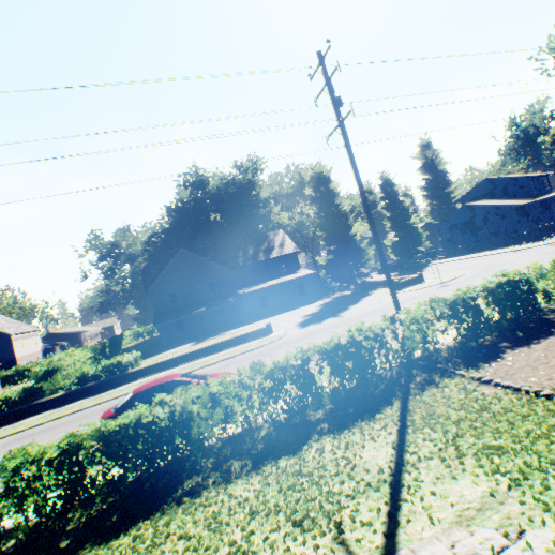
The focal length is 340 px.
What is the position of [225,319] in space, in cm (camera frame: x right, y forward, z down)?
(-676, 4554, 539)

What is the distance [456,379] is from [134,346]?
54.0 meters

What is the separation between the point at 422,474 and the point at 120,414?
382 inches

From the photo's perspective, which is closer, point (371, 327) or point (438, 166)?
point (371, 327)

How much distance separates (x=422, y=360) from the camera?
11611 millimetres

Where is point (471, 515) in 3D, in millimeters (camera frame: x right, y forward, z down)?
(2775, 5076, 3375)

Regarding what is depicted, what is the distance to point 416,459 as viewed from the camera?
6635mm

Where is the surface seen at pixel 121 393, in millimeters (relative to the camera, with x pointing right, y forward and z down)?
(-9051, 20692, 6684)

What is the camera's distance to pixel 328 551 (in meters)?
5.27

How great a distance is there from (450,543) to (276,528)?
268cm

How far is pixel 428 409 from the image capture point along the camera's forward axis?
328 inches

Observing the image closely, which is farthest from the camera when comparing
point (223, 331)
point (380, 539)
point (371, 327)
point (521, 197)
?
point (521, 197)

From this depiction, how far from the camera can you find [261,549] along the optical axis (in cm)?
572

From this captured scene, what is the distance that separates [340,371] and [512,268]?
2076 cm

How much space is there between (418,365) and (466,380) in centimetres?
161

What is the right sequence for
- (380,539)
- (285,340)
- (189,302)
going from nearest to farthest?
1. (380,539)
2. (285,340)
3. (189,302)

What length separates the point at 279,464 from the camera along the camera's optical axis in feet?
26.0

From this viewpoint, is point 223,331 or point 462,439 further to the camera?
point 223,331

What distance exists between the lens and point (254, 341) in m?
25.3

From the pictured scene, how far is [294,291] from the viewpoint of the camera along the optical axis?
141 ft

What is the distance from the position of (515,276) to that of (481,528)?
1012 centimetres

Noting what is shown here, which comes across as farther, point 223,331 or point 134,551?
point 223,331

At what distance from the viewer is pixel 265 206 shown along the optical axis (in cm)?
5891
